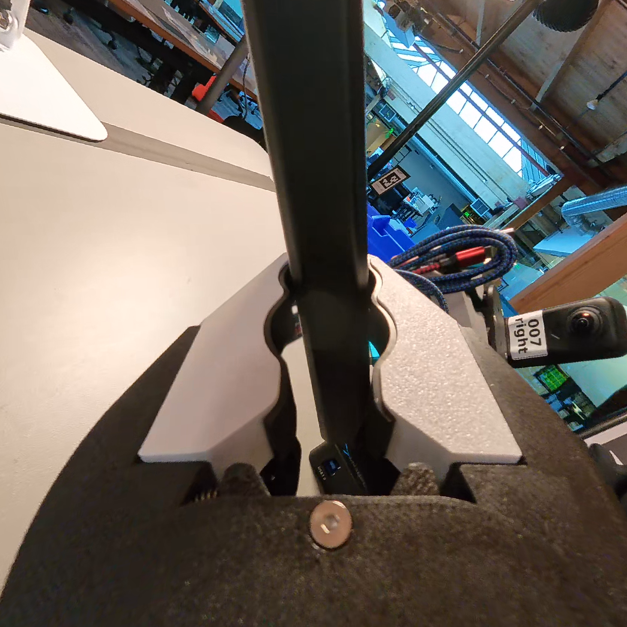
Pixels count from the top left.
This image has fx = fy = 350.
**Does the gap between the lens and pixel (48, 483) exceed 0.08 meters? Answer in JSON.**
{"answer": true}

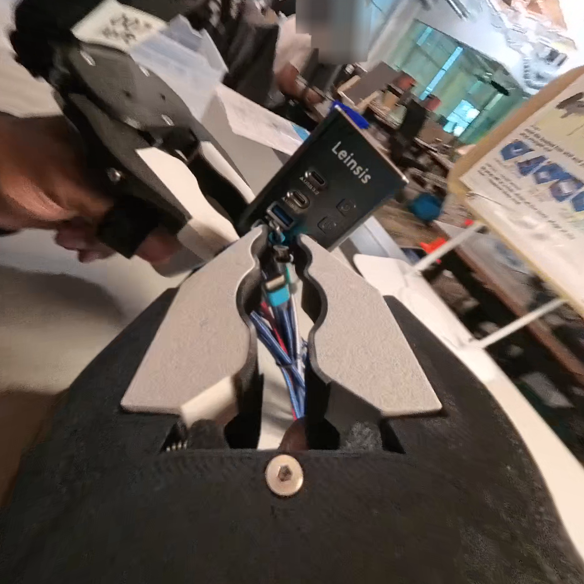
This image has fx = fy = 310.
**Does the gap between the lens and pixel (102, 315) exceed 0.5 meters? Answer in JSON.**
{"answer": false}

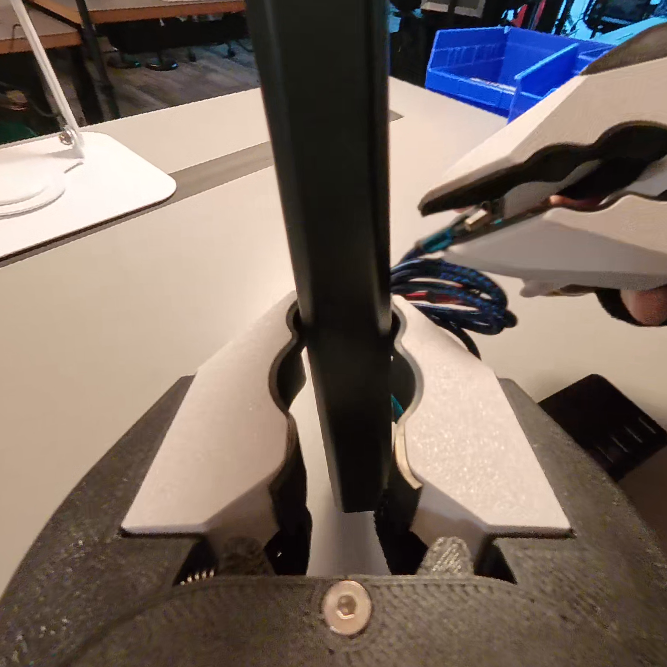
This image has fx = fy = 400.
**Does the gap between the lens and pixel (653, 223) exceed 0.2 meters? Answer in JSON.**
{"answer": false}

